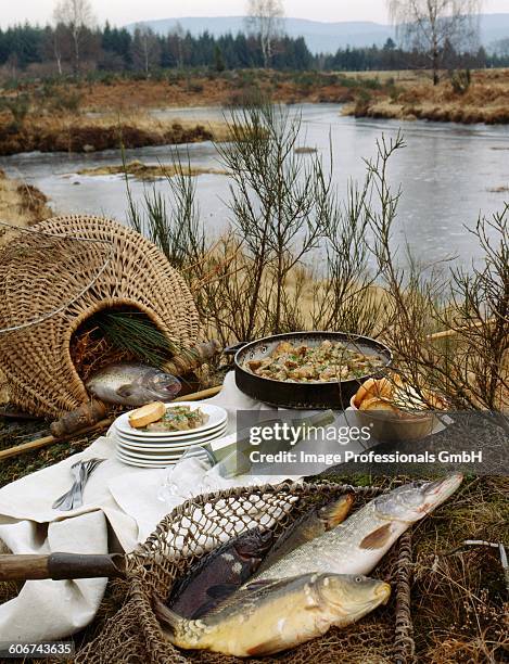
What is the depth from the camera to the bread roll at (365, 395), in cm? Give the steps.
Edge pixels: (352, 404), (375, 383)
Real size parallel to the image plane ≈ 11.2 cm
Size in the image = √((375 − 352)² + (404 − 383)²) = 31 px
Focal length ≈ 900 px
Distance from the camera = focal length × real size ÷ size in the image = 900 × 11.2 ÷ 31 = 325.2 cm
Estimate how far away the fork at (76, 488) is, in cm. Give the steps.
Edge pixels: (90, 458), (64, 511)
Real size parallel to the image plane ≈ 21.1 cm
Size in the image = √((90 − 64)² + (511 − 458)²) = 59 px
Distance from the camera = focal length × real size ÷ size in the image = 900 × 21.1 ÷ 59 = 321.9 cm
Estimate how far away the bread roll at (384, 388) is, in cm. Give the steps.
Edge pixels: (383, 378), (383, 398)
Real size parallel to the image plane ≈ 7.1 cm
Size in the image = 398 − 378 = 20 px
Distance from the camera = focal length × real size ÷ size in the image = 900 × 7.1 ÷ 20 = 319.5 cm
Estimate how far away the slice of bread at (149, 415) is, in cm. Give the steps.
Edge pixels: (128, 423), (165, 407)
Real size parallel to the image plane ≈ 15.4 cm
Size in the image = √((165 − 128)² + (423 − 407)²) = 40 px
Distance from the camera = focal length × real size ÷ size in the image = 900 × 15.4 ÷ 40 = 346.5 cm
